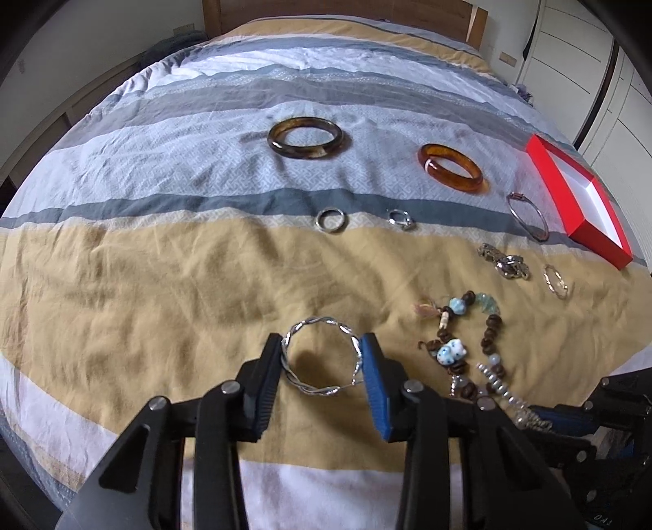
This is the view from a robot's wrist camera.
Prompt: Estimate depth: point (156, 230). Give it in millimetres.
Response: About 165 mm.

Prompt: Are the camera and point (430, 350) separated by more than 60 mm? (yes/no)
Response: Yes.

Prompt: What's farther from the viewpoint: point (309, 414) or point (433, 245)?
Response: Point (433, 245).

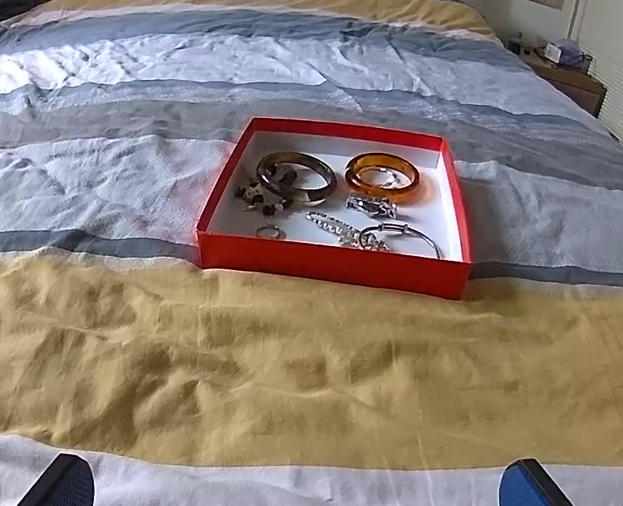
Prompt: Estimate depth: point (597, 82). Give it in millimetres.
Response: About 1606 mm.

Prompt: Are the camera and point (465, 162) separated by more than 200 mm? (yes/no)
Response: Yes.

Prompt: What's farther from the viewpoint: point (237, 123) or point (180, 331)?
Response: Point (237, 123).

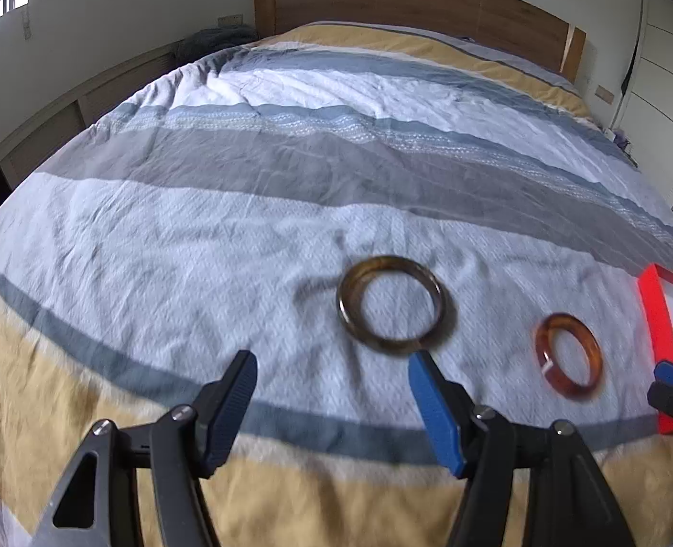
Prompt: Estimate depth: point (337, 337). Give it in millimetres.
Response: About 178 mm.

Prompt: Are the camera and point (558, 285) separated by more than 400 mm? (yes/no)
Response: No.

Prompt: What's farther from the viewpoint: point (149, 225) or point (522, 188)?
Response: Point (522, 188).

